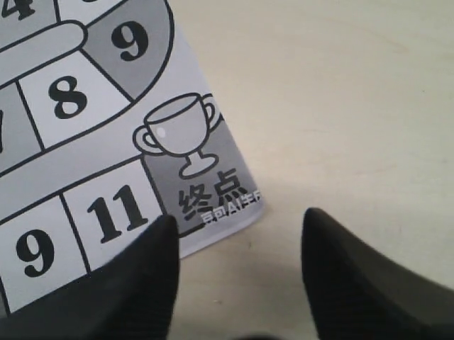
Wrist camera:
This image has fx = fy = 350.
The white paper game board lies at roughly 0.187 metres from the camera.
